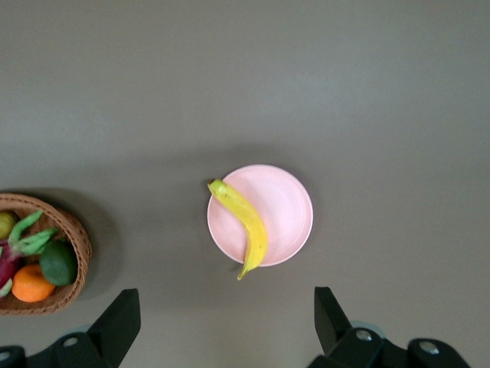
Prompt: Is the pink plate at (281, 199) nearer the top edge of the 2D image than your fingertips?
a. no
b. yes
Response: b

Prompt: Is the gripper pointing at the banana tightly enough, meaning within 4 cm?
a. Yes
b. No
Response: a

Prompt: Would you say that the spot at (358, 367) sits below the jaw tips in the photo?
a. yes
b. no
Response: a

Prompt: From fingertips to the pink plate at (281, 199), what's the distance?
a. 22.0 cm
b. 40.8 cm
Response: b

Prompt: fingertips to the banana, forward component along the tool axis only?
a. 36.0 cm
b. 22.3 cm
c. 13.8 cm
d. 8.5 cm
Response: a

